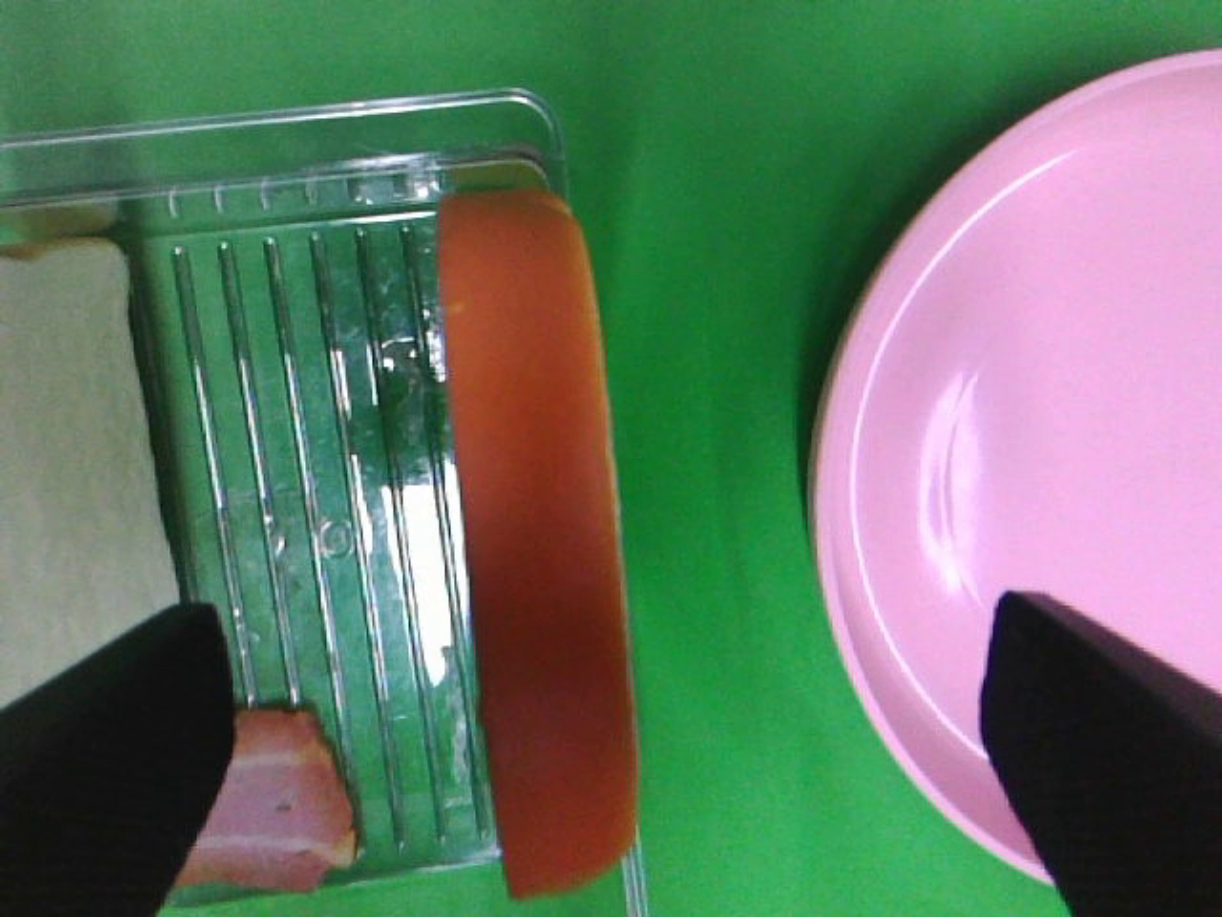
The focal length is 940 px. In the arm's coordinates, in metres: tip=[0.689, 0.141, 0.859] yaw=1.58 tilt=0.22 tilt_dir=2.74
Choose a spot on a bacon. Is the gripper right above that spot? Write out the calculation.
Bacon: pixel (277, 830)
Where the gripper would land: (606, 664)
Gap right in the picture ≈ -0.072 m
Gap up in the picture ≈ -0.096 m
Picture right, in the arm's axes = (cos(yaw), sin(yaw)) = (cos(1.58), sin(1.58)) = (-0.009, 1.000)
Picture up, in the arm's axes = (-sin(yaw), cos(yaw)) = (-1.000, -0.009)
Move = gap right × picture right + gap up × picture up = -0.072 × (-0.009, 1.000) + (-0.096) × (-1.000, -0.009) = (0.097, -0.071) m
Goal = tip + move = (0.689, 0.141) + (0.097, -0.071) = (0.786, 0.070) m
Distance to move = √(0.097² + (-0.071)²) = 0.120 m
Lined up (within 0.02 m)? 0.120 ≥ 0.02, so no
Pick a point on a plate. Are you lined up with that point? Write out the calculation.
Plate: pixel (1020, 425)
Where the gripper would land: (606, 664)
Gap right in the picture ≈ 0.118 m
Gap up in the picture ≈ 0.012 m
Picture right, in the arm's axes = (cos(yaw), sin(yaw)) = (cos(1.58), sin(1.58)) = (-0.009, 1.000)
Picture up, in the arm's axes = (-sin(yaw), cos(yaw)) = (-1.000, -0.009)
Move = gap right × picture right + gap up × picture up = 0.118 × (-0.009, 1.000) + 0.012 × (-1.000, -0.009) = (-0.013, 0.118) m
Goal = tip + move = (0.689, 0.141) + (-0.013, 0.118) = (0.676, 0.259) m
Distance to move = √((-0.013)² + 0.118²) = 0.119 m
Lined up (within 0.02 m)? 0.119 ≥ 0.02, so no
